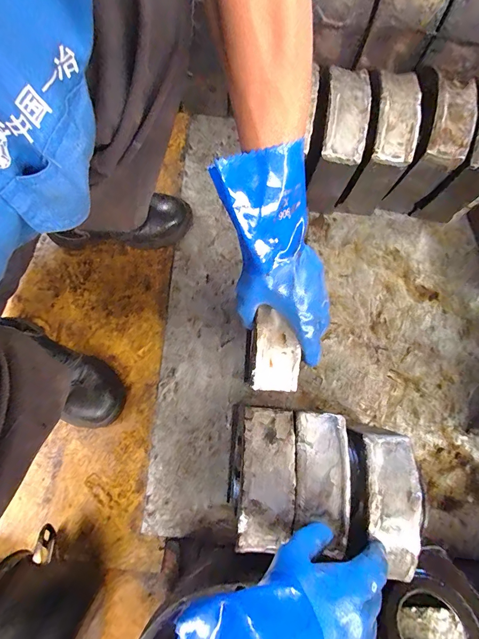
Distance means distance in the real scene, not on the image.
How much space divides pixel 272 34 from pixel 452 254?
21.19 inches

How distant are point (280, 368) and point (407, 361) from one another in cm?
30.2

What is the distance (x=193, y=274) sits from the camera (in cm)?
59.8

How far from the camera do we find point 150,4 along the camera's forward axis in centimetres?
22.8

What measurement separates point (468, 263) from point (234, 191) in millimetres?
531

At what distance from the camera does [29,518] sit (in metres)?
0.53

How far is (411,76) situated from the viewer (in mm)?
469

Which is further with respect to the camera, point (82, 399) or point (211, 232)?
point (211, 232)

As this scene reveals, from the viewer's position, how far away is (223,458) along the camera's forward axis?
535mm

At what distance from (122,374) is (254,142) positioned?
1.437ft

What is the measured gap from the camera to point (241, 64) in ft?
0.85

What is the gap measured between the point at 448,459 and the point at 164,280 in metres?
0.59

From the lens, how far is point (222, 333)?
22.56 inches

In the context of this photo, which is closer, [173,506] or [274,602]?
[274,602]

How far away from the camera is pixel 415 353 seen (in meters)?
0.57

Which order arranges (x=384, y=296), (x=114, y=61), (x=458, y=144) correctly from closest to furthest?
(x=114, y=61)
(x=458, y=144)
(x=384, y=296)

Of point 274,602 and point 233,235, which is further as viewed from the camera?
point 233,235

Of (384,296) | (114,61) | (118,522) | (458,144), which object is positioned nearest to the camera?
(114,61)

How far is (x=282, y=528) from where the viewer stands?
360mm

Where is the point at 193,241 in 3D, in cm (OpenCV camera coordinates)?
(-8.7, -14.8, 60.6)

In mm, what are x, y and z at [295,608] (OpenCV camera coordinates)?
(44, 229, 254)

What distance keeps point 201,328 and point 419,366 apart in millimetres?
394

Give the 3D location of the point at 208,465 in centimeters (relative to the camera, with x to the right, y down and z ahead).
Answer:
(-5.1, 24.1, 53.0)
